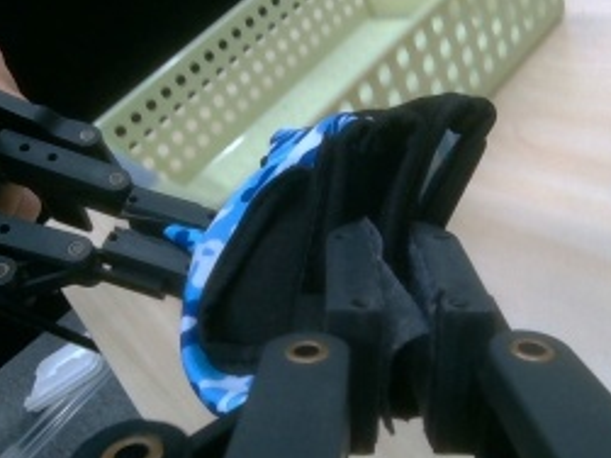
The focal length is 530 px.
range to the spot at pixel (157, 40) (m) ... 1.088
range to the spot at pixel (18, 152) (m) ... 0.191
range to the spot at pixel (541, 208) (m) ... 0.253
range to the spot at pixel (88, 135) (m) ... 0.199
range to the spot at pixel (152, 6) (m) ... 1.052
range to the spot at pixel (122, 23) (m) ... 1.034
